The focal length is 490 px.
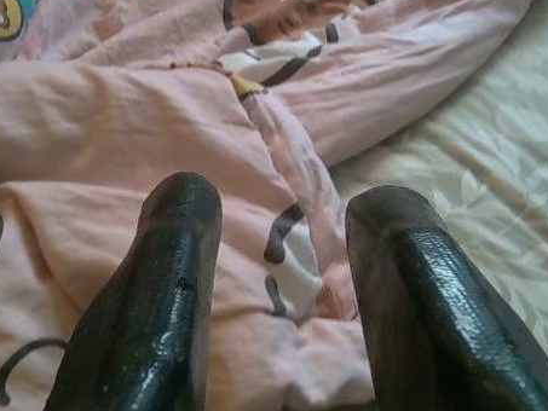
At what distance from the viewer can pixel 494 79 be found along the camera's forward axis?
1.497 feet

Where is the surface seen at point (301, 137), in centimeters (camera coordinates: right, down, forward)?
(1.7, -4.4, 31.6)

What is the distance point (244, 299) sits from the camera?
23.2cm

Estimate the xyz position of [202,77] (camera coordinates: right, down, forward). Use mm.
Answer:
(-45, -79, 300)

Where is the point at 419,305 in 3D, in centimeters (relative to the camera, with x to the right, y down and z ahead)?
(1.9, 1.3, 6.6)

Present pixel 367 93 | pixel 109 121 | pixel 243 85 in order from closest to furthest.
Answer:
pixel 109 121
pixel 243 85
pixel 367 93

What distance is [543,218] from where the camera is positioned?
35.4 centimetres

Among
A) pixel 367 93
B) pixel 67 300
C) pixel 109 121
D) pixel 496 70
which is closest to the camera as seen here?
pixel 67 300

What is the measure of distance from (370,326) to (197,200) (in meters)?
0.040

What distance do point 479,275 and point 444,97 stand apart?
384mm

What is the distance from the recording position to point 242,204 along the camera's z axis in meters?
0.268

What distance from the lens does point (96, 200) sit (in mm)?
248

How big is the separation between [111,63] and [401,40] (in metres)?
0.247

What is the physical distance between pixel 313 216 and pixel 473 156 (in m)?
0.169

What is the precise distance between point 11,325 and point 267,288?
0.119 metres

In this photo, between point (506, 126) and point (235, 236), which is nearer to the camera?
point (235, 236)

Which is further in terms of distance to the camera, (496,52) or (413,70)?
(496,52)

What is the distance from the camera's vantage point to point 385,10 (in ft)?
1.496

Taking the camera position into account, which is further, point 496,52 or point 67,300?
point 496,52

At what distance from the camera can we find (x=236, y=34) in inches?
17.84

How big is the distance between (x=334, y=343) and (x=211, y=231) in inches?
7.04

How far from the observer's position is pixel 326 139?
0.348 meters

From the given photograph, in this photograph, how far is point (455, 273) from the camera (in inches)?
2.66
